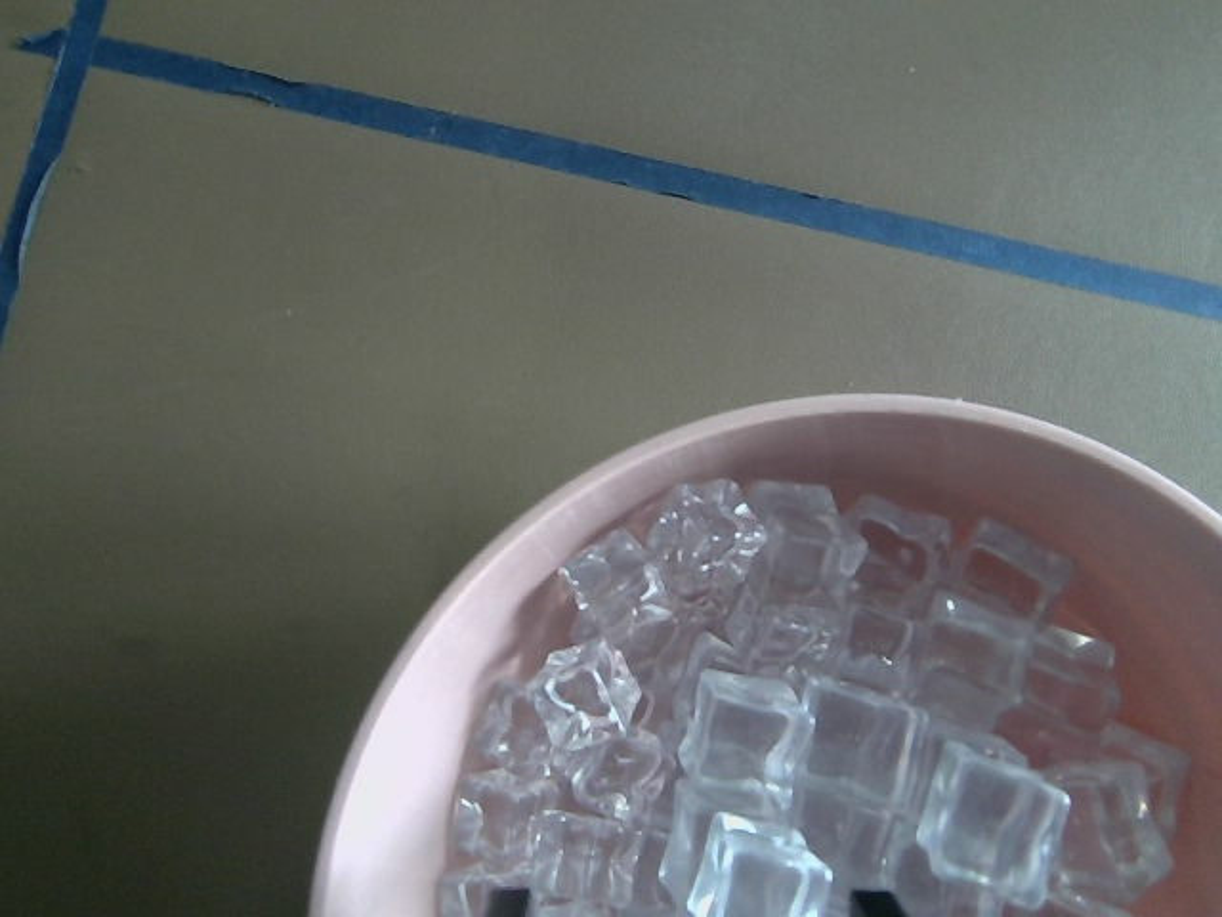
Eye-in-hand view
Looking at the picture, what's the actual width of the ice at (990, 830)? Use cm.
Answer:
~2.8 centimetres
I want to know how far the ice at (990, 830) is from the camera. Use cm.
Answer:
~18.8 centimetres
